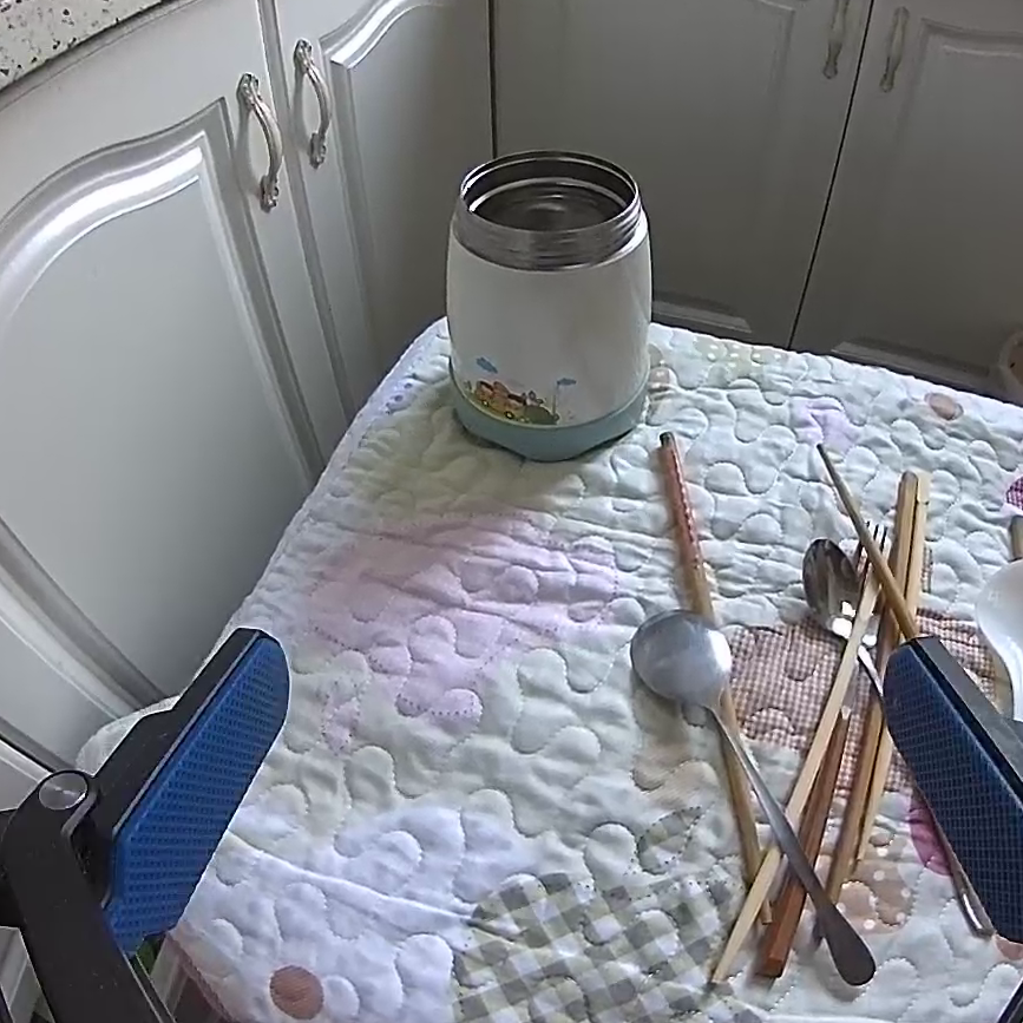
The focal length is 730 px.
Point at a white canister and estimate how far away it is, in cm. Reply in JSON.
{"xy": [550, 253], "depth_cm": 29.2}
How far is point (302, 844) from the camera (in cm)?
23.4
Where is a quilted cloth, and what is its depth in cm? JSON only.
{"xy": [472, 886], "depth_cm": 23.0}
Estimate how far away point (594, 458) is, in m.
0.372
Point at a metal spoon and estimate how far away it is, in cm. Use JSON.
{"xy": [682, 657], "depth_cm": 29.2}
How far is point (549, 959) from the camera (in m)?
0.210
